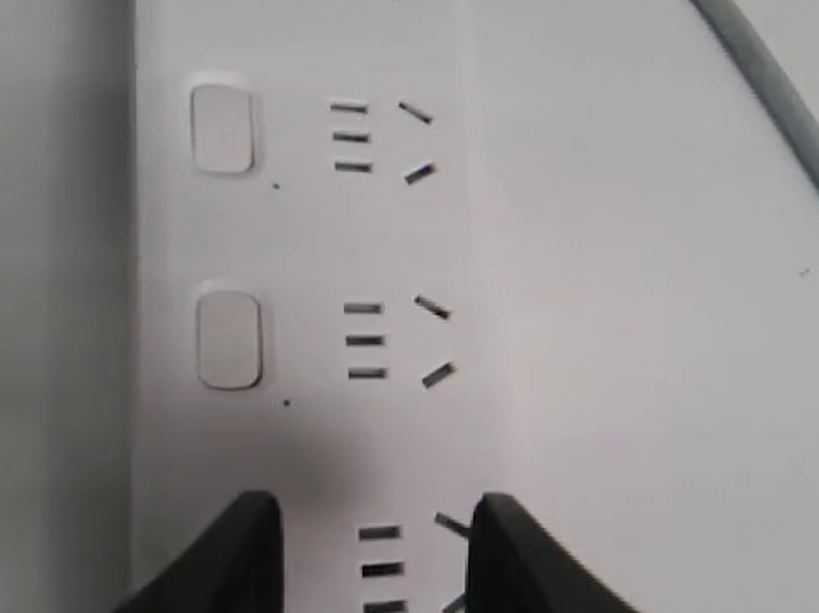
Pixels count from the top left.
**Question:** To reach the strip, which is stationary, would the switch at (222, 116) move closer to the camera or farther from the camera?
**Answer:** Farther

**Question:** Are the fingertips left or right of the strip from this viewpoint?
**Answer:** Left

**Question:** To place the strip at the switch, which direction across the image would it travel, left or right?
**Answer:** Left

